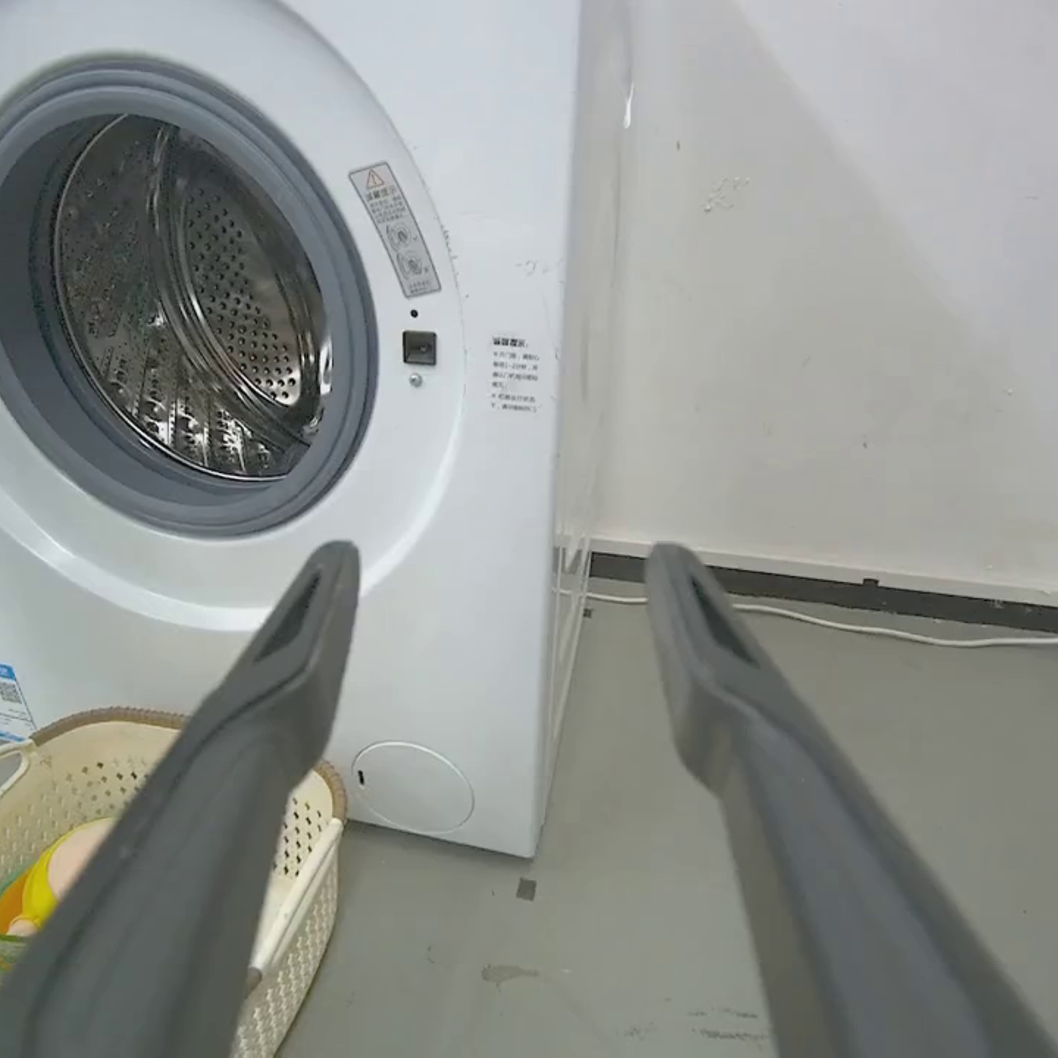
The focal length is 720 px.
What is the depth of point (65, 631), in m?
0.66
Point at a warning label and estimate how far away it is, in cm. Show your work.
Position in the image: (372, 178)
Edge pixels: (367, 166), (427, 294)
Apparent span = sqrt((427 - 367)^2 + (294 - 166)^2) = 141 px
Physical span: about 8.1 cm
Depth = focal length * physical span / apparent span = 720 * 8.1 / 141 = 41.4 cm
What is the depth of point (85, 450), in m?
0.60
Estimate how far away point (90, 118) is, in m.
0.47
